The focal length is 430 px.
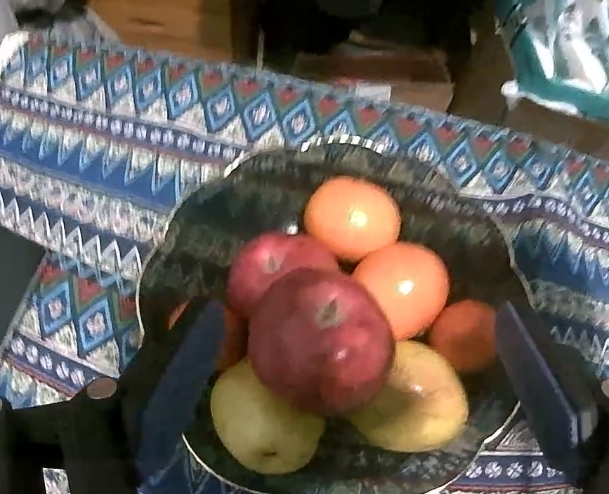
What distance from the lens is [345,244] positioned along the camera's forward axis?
274mm

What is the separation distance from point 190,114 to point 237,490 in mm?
292

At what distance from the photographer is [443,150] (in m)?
0.35

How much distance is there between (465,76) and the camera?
0.66 metres

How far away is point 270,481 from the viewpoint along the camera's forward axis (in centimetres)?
20.9

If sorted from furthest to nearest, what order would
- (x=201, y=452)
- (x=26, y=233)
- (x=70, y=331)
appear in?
1. (x=26, y=233)
2. (x=70, y=331)
3. (x=201, y=452)

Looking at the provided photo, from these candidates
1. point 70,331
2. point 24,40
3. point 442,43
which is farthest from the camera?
point 442,43

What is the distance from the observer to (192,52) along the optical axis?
2.553ft

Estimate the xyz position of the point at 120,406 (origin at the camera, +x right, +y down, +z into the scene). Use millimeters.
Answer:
(-37, 33, 77)

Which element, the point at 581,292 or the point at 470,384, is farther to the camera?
the point at 581,292

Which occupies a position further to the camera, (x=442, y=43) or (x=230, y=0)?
(x=442, y=43)

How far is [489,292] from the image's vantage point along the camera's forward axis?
0.27 m

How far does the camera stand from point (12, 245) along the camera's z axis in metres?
0.29

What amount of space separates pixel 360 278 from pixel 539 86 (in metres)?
0.40

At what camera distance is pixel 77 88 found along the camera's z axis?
13.93 inches

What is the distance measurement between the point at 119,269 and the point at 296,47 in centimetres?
61.4

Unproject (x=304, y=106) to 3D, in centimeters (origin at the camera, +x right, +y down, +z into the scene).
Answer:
(-0.1, -11.9, 35.3)

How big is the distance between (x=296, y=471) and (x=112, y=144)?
292 mm

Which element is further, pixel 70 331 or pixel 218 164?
pixel 218 164

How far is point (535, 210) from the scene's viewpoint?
12.08 inches

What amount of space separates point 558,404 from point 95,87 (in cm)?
41.9

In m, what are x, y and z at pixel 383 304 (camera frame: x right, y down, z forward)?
(0.045, 0.034, 0.245)

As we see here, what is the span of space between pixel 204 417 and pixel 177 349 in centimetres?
15.8
